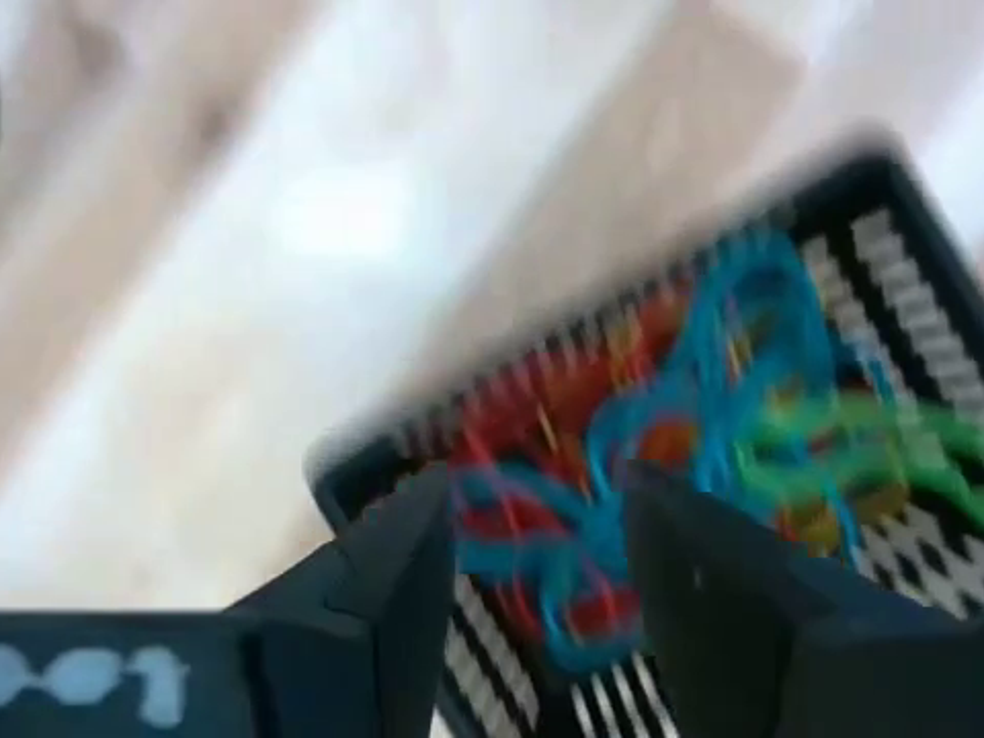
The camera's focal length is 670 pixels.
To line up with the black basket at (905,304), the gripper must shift right.
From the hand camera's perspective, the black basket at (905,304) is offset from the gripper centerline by 16 millimeters up.
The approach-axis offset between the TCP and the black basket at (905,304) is 63 millimeters.
